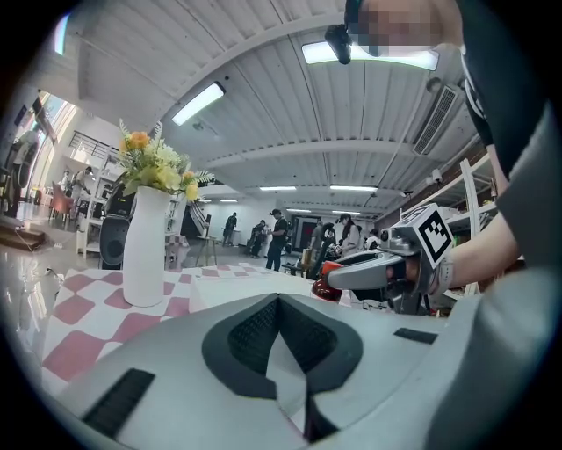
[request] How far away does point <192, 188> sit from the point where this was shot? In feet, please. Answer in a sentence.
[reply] It's 0.9ft away.
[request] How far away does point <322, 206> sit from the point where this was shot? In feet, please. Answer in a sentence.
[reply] It's 15.9ft away.
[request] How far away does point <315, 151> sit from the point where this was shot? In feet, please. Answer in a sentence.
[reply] It's 7.9ft away.
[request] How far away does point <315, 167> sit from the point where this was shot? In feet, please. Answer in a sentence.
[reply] It's 10.7ft away.
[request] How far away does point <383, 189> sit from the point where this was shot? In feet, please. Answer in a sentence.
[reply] It's 11.4ft away.
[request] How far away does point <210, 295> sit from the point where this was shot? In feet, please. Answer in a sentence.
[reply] It's 0.6ft away.
